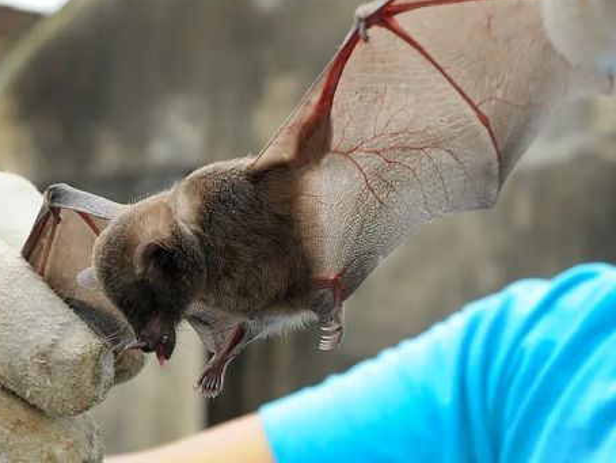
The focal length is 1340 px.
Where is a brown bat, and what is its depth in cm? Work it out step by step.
Pixel: (330, 175)
Opposite edges: (122, 310), (542, 37)
Span in the image = √((542 - 122)² + (310 - 37)²) = 501 px
True span ≈ 10.0 cm
Distance from the camera = focal length · true span / span in the image = 1340 · 10.0 / 501 = 26.7 cm
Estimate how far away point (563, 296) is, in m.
0.317
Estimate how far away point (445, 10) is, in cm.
25.9
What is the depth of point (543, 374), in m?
0.297
